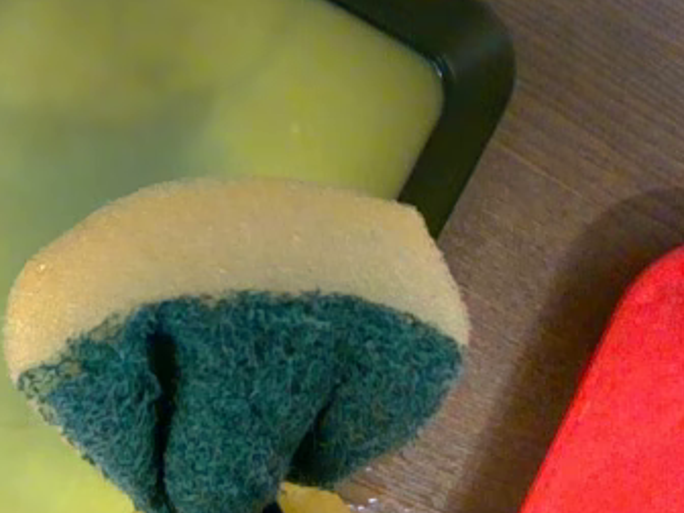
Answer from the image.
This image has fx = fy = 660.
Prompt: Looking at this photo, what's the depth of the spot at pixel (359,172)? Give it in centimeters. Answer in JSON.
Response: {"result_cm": 24.5}

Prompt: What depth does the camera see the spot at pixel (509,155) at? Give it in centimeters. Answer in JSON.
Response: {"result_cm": 26.5}

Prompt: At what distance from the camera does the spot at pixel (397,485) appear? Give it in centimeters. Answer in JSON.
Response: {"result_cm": 25.2}

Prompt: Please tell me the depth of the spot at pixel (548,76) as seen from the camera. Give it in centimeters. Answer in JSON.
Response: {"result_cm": 26.9}

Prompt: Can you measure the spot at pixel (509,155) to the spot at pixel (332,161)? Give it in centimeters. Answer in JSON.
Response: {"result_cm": 6.9}

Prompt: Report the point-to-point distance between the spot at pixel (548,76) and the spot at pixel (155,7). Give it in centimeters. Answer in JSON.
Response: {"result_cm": 15.0}

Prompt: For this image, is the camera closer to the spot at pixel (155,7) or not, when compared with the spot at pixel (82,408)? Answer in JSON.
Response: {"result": false}

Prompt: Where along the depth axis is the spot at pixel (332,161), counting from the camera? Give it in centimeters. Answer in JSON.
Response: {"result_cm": 24.3}

